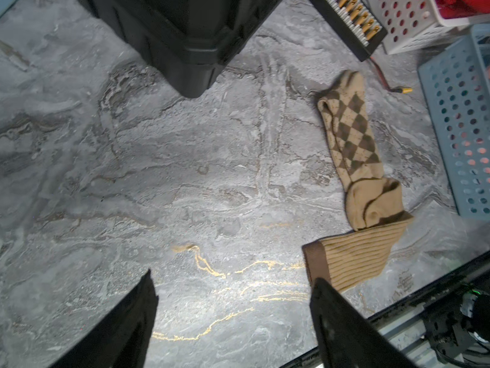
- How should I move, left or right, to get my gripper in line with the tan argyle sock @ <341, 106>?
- right
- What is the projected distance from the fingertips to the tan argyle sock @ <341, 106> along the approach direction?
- 26 cm
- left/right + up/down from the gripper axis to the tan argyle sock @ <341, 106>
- 16 cm to the right, then 3 cm up
